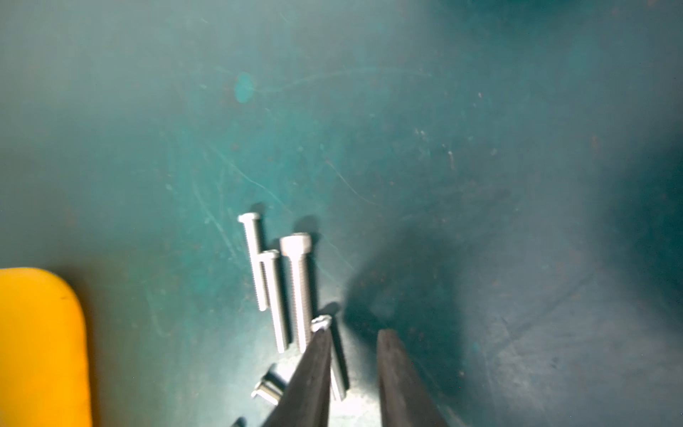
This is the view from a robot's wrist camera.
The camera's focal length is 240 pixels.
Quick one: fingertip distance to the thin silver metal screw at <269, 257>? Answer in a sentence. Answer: Measured at the fingertips, my distance to the thin silver metal screw at <269, 257> is 4.9 cm.
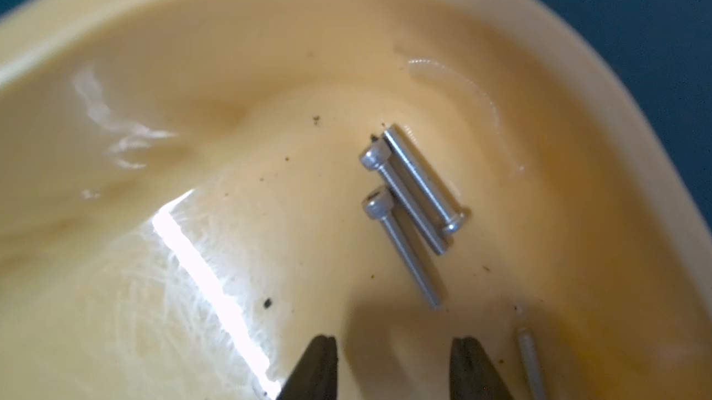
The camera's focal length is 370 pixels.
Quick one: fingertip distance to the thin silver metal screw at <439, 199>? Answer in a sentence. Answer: Measured at the fingertips, my distance to the thin silver metal screw at <439, 199> is 4.4 cm.
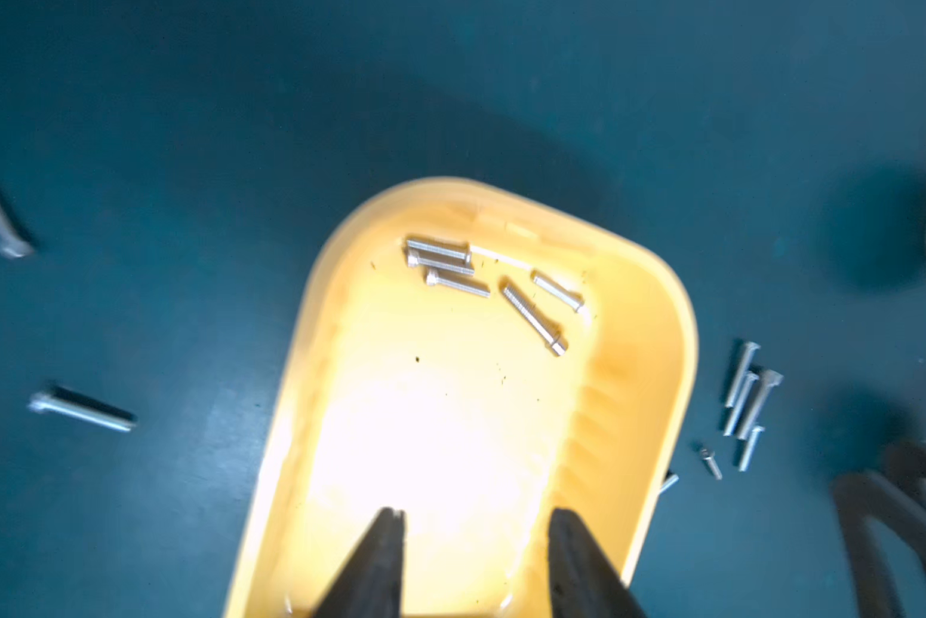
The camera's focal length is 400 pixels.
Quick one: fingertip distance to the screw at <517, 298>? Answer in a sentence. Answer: Measured at the fingertips, my distance to the screw at <517, 298> is 13.0 cm.
